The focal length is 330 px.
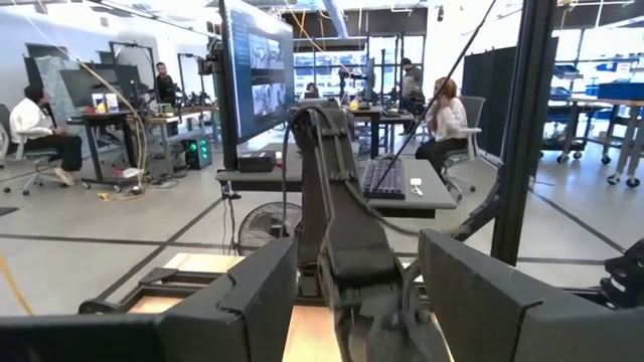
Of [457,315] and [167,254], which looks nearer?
[457,315]

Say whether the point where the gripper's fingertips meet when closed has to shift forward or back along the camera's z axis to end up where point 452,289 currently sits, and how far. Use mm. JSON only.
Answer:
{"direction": "back", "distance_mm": 27}

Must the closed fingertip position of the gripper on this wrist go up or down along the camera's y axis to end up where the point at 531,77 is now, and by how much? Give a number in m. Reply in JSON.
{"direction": "up", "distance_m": 0.182}

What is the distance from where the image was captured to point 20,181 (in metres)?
4.227

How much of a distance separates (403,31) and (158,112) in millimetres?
3720

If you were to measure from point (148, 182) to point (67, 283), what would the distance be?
2101mm

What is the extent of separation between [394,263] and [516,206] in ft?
1.151

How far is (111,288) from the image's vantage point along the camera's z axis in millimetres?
2113

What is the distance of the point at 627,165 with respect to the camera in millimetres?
4051

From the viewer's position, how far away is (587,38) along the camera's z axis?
4.573 meters

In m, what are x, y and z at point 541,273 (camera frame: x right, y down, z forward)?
(1.456, 0.596, 2.163)

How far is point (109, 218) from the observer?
3.158 metres

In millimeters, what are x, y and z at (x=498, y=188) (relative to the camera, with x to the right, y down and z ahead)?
(301, 8, 560)

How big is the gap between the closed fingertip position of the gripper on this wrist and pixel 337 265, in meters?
0.205

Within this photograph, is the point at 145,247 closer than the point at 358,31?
Yes

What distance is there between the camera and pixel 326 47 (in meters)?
4.961

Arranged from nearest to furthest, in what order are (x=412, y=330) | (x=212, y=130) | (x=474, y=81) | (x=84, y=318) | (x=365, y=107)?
(x=84, y=318) < (x=412, y=330) < (x=365, y=107) < (x=474, y=81) < (x=212, y=130)

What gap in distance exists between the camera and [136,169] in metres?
4.021

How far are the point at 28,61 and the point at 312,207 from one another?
223.94 inches

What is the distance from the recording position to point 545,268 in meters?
2.200

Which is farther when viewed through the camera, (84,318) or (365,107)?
(365,107)

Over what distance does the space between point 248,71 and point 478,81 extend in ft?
14.955

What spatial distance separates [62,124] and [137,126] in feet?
2.846

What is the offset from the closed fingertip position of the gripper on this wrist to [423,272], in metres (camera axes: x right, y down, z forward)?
(0.021, 0.008, -0.008)

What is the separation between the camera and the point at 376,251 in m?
0.322

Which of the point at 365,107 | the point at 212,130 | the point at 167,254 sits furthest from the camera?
the point at 212,130

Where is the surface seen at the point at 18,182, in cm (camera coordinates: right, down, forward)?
(-396.9, -2.2, 418.5)
